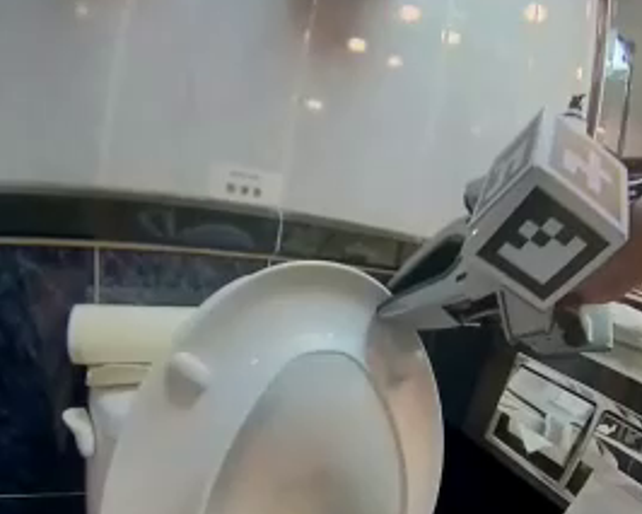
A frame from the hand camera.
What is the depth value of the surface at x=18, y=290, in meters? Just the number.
0.384
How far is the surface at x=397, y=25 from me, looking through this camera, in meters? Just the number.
0.543
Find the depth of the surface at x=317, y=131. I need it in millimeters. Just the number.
522
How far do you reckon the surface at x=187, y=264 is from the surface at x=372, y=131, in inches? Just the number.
13.1
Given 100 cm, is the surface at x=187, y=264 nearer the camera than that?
Yes
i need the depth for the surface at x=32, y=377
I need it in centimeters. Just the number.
40.0
